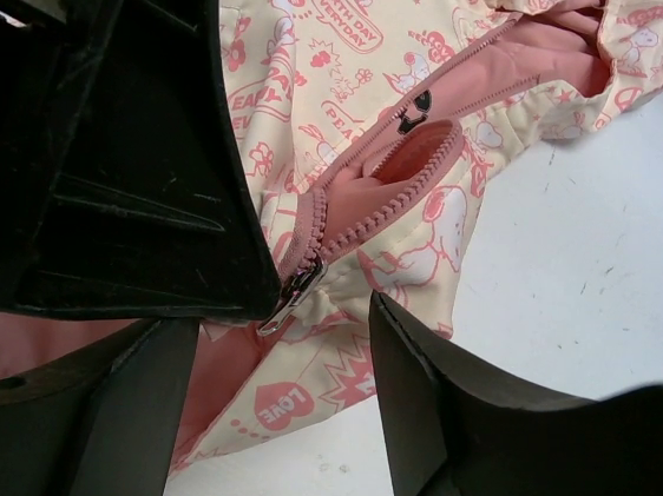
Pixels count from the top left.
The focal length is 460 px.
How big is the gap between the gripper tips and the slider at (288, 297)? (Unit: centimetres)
0.3 centimetres
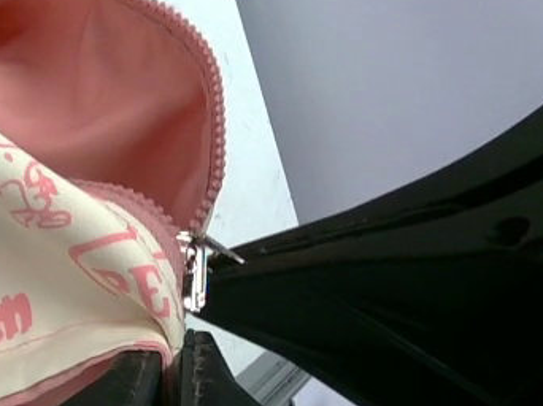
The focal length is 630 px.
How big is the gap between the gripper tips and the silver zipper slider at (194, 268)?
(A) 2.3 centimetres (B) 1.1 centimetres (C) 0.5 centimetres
A
